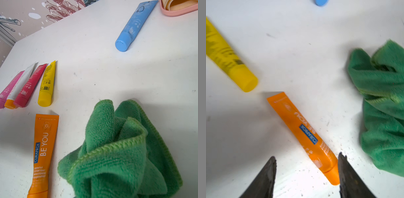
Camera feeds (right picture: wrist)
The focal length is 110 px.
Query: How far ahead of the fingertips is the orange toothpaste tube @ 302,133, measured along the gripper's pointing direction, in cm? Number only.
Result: 5.8
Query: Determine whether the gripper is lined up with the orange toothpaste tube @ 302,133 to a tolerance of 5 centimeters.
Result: yes
